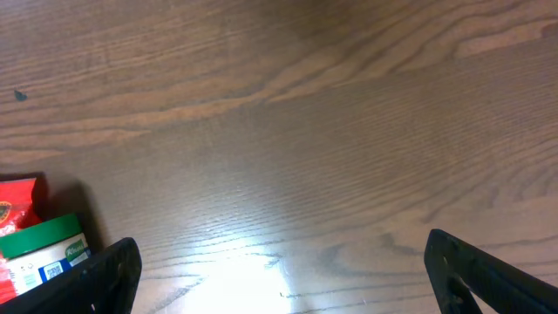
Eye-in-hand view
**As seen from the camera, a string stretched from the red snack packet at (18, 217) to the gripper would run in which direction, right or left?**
Right.

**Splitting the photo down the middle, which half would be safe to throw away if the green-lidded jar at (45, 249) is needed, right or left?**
Right.

